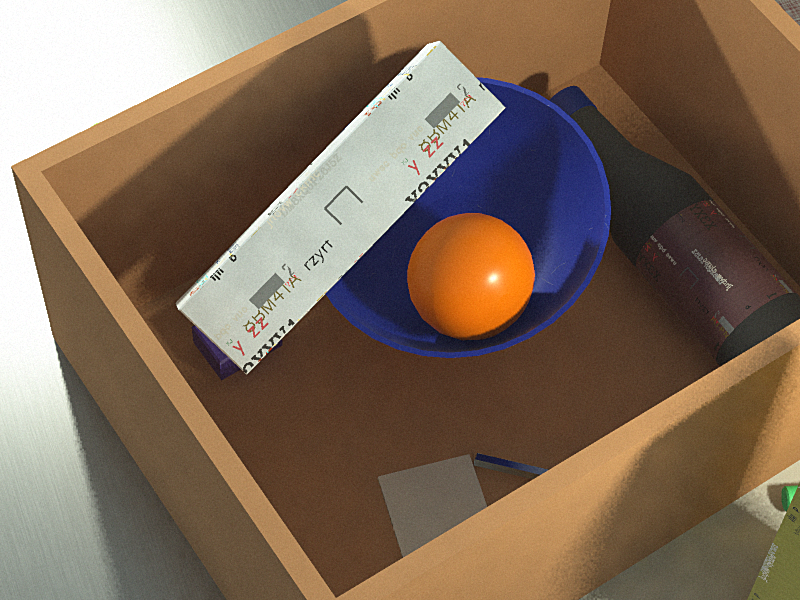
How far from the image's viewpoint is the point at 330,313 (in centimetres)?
114.6

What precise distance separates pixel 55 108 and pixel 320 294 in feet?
1.02

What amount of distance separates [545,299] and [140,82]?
0.34 meters

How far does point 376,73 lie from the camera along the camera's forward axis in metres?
1.10

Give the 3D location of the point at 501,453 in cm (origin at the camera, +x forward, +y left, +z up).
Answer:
(110.0, -5.7, -8.7)

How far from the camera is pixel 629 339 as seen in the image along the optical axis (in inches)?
44.95

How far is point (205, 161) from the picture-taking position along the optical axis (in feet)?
3.51

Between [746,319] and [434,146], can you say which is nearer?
[434,146]

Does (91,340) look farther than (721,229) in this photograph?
No

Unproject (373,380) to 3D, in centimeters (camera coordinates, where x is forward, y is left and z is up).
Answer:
(112.3, 1.5, -4.6)

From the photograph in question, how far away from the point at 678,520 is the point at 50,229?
0.37 meters

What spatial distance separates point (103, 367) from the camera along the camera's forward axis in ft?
3.41

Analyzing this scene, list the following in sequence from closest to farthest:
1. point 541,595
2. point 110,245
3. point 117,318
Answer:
1. point 117,318
2. point 541,595
3. point 110,245

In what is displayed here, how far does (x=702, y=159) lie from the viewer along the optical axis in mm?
1192

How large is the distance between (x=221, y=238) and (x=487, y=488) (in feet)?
0.70

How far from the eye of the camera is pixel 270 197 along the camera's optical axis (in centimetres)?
113.8

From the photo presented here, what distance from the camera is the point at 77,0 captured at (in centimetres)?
127.0
